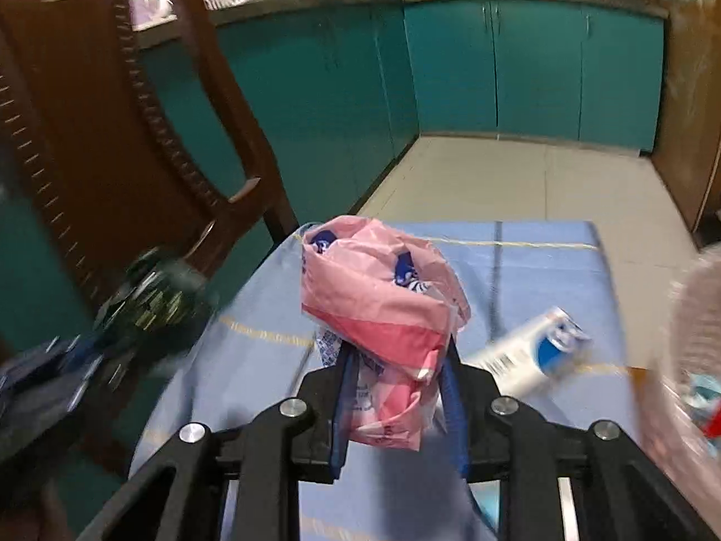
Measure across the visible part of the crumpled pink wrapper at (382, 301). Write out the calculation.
Actual size: about 9.1 cm
Edge pixels: (351, 215), (428, 426)
Apparent size = sqrt((428 - 351)^2 + (426 - 215)^2) = 225 px
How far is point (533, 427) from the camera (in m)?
0.070
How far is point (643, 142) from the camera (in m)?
1.333
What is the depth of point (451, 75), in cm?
150.4
